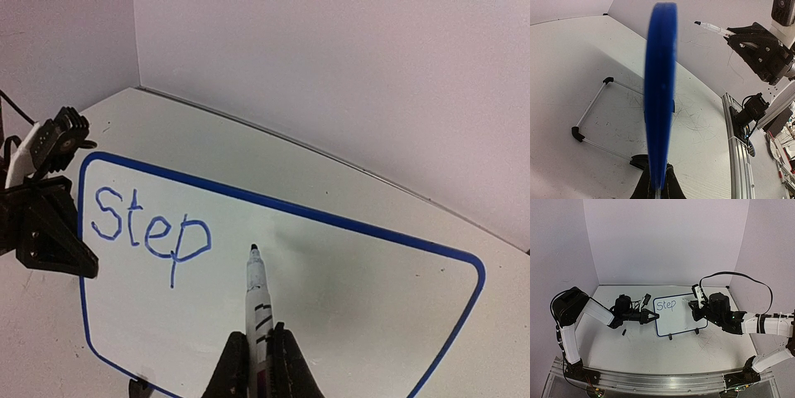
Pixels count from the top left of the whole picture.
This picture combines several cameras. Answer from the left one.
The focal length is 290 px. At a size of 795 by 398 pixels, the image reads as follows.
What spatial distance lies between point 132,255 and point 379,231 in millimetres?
165

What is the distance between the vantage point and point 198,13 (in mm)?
547

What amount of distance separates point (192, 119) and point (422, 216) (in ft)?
1.677

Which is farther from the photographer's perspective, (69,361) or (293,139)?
(293,139)

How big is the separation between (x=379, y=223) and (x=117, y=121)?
1.951ft

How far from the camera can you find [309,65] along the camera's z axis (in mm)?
498

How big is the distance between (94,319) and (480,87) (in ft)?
1.966

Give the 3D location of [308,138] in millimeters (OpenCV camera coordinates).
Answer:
(108, -134, 600)

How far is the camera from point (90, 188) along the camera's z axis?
0.188 m

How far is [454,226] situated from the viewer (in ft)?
1.442

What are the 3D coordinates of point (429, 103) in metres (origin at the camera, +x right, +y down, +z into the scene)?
(0.295, -0.165, 0.413)

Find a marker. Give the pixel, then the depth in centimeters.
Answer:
(255,290), 11.1 centimeters

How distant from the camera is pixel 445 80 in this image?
1.221 feet

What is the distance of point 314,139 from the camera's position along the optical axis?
594 mm

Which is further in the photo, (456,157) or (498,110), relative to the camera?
(456,157)

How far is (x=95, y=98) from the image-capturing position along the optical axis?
0.684m

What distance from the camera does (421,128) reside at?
44.7 cm

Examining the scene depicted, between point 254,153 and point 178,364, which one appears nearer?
point 178,364
